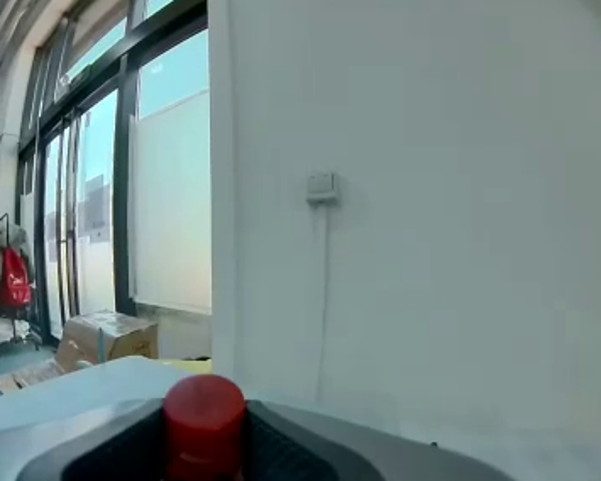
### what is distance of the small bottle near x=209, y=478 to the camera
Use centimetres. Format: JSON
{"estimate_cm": 6.6}

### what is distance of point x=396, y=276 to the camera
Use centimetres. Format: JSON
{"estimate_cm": 68.5}

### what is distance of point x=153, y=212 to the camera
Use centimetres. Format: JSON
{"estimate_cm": 136.7}

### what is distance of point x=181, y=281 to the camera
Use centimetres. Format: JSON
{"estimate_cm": 130.1}

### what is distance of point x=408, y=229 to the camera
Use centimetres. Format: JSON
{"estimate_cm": 68.3}

